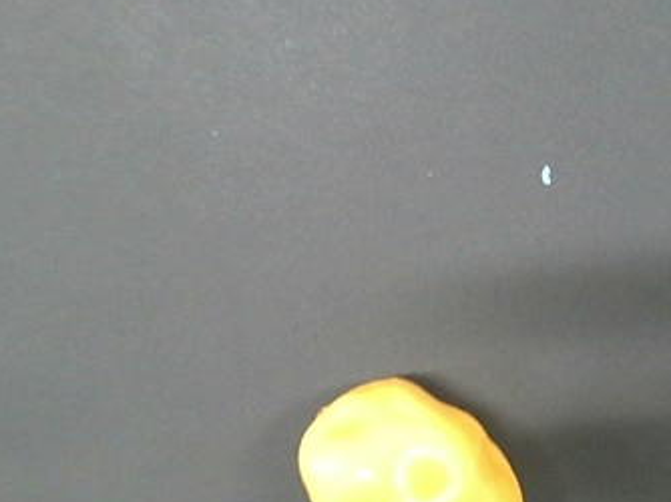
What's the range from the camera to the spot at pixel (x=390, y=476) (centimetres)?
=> 27.0 centimetres
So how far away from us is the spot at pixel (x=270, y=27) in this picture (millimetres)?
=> 303 millimetres
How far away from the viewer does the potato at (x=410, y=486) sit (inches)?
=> 10.6 inches
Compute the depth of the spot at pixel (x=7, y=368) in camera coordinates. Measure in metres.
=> 0.342 metres
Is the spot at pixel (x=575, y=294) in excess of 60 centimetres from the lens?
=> No
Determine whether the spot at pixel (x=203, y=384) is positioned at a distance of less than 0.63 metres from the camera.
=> Yes
